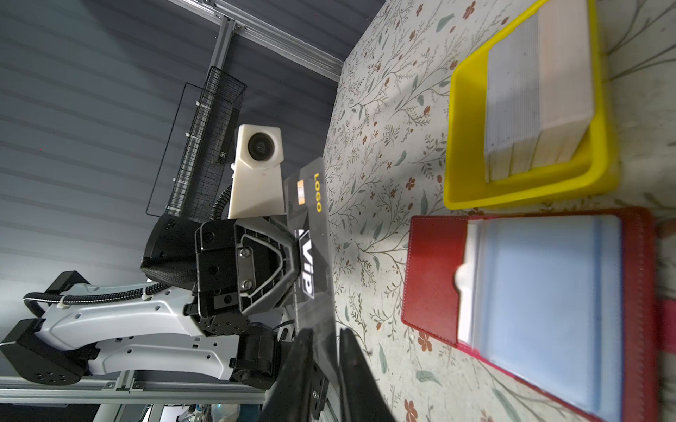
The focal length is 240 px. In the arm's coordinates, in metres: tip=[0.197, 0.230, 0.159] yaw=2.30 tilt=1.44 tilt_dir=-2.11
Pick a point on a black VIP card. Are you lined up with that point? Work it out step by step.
Black VIP card: pixel (311, 219)
Where the gripper would land, going straight down: (546, 372)
Gap right in the picture ≈ 0.018 m, after correcting for the viewing angle (in raw pixels, the point is left of the landing spot)
Gap up in the picture ≈ 0.040 m
Picture right, in the arm's axes = (cos(yaw), sin(yaw)) = (cos(2.30), sin(2.30)) = (-0.666, 0.746)
Picture up, in the arm's axes = (-sin(yaw), cos(yaw)) = (-0.746, -0.666)
Move = gap right × picture right + gap up × picture up = 0.018 × (-0.666, 0.746) + 0.040 × (-0.746, -0.666) = (-0.042, -0.013) m
Target = tip + move = (0.197, 0.230) + (-0.042, -0.013) = (0.155, 0.217) m
Length of the move = √((-0.042)² + (-0.013)²) = 0.044 m
Lined up (within 0.02 m)? 0.044 ≥ 0.02, so no
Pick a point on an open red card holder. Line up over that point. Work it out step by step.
Open red card holder: pixel (431, 278)
Where the gripper would land, going straight down: (546, 372)
Gap right in the picture ≈ -0.050 m
Gap up in the picture ≈ 0.078 m
Picture right, in the arm's axes = (cos(yaw), sin(yaw)) = (cos(2.30), sin(2.30)) = (-0.666, 0.746)
Picture up, in the arm's axes = (-sin(yaw), cos(yaw)) = (-0.746, -0.666)
Move = gap right × picture right + gap up × picture up = -0.050 × (-0.666, 0.746) + 0.078 × (-0.746, -0.666) = (-0.025, -0.089) m
Target = tip + move = (0.197, 0.230) + (-0.025, -0.089) = (0.172, 0.141) m
Length of the move = √((-0.025)² + (-0.089)²) = 0.092 m
Lined up to begin with (within 0.02 m)? 0.092 ≥ 0.02, so no
